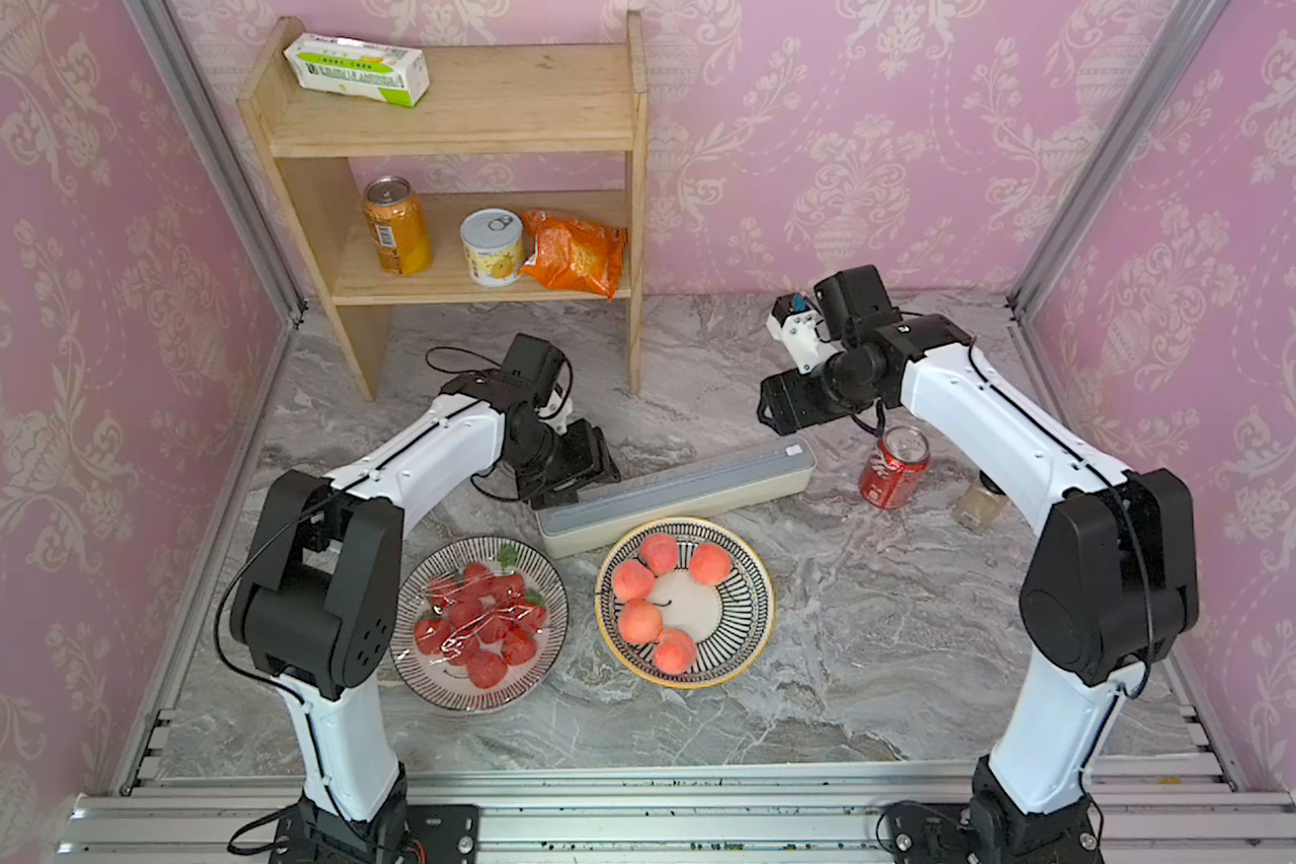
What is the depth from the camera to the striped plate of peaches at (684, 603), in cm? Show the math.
Opposite edges: (621, 666), (747, 540)
Actual span ≈ 21.0 cm
Apparent span = √((747 - 621)² + (666 - 540)²) = 178 px
Focal length ≈ 760 px
Distance from the camera = focal length · actual span / apparent span = 760 · 21.0 / 178 = 89.7 cm
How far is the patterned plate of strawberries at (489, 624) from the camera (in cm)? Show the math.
Opposite edges: (476, 712), (502, 537)
Actual span ≈ 19.6 cm
Apparent span = √((502 - 476)² + (712 - 537)²) = 177 px
Distance from the camera = focal length · actual span / apparent span = 760 · 19.6 / 177 = 84.2 cm
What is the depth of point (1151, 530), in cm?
51.9
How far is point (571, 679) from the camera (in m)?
0.861
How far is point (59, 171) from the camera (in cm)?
75.7
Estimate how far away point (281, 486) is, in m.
0.515
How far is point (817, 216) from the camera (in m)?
1.139
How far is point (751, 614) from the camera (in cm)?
89.1
